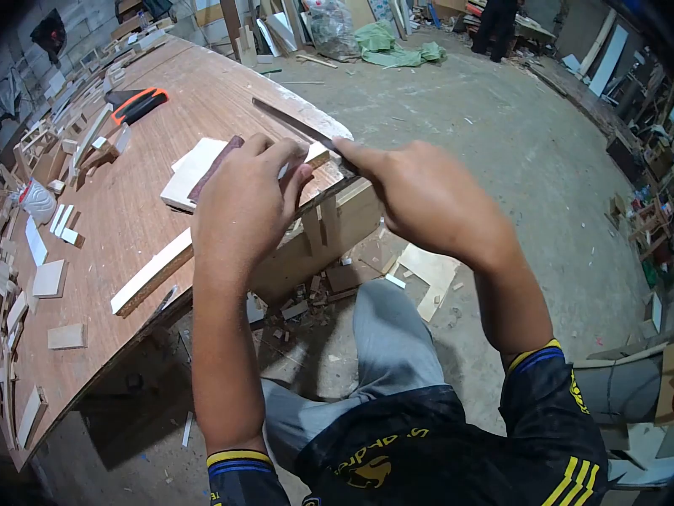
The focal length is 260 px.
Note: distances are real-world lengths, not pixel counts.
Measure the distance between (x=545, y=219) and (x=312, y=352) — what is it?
1471 mm

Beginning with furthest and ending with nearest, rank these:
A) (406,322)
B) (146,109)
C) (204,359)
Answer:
(406,322) > (146,109) > (204,359)

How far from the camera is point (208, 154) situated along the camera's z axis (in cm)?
25.1

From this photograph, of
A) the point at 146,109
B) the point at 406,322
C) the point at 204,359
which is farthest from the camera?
the point at 406,322

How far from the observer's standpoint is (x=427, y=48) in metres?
1.815

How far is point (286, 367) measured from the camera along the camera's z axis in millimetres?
871

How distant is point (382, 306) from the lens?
24.63 inches

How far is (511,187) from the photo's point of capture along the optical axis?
1.245 metres

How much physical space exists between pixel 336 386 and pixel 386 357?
0.385m

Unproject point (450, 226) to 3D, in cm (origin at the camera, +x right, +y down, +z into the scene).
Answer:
(7.5, -1.8, 16.0)

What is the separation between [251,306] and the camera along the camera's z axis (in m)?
0.909

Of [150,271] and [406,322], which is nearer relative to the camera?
[150,271]

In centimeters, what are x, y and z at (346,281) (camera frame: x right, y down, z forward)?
(3.6, 10.8, 98.4)

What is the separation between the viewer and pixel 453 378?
846mm

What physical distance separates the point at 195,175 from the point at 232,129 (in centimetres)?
11.1

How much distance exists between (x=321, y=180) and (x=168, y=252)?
0.168 meters

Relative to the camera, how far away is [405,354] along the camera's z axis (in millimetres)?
545

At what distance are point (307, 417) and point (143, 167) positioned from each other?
24.17 inches

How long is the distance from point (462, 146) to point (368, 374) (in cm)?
141.7

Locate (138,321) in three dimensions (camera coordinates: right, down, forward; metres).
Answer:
(-0.202, 0.067, 0.199)

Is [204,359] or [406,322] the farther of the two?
[406,322]

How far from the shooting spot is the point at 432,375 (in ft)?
1.718
